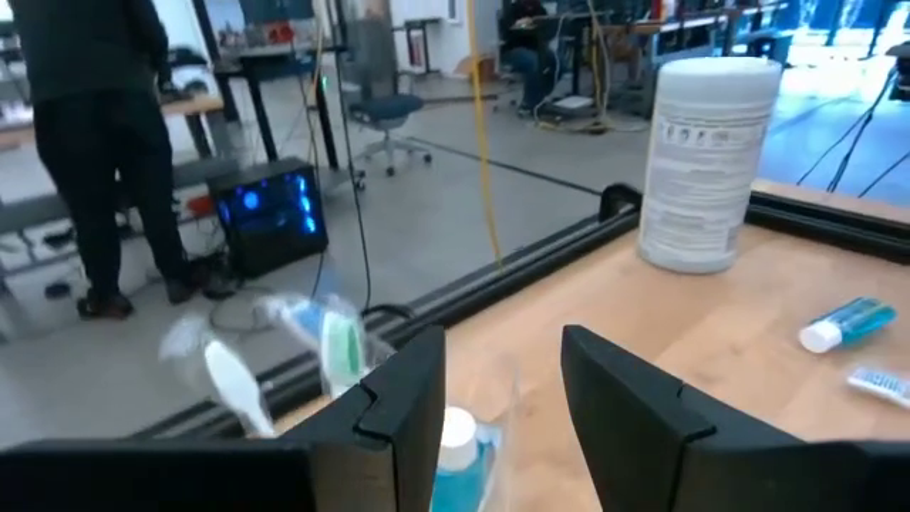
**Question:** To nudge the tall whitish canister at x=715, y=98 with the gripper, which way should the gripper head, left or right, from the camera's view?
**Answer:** right

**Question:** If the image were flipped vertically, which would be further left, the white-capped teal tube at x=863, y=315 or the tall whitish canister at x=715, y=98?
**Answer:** the tall whitish canister

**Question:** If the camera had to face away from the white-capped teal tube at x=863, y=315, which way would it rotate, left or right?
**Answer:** left

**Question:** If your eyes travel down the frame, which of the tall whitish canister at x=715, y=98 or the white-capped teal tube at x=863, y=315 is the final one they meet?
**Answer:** the white-capped teal tube

